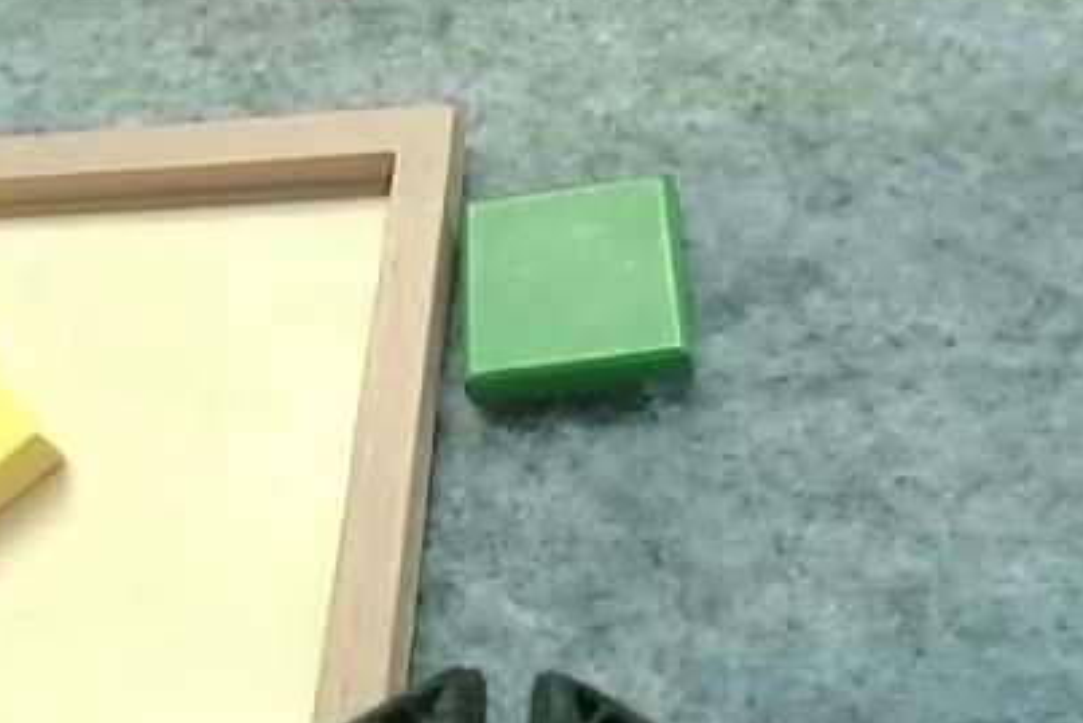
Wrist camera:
> I'm wondering whether the green square is less wide than 2 centimetres.
no
> Let me know the depth of the green square. Answer in cm.
18.8
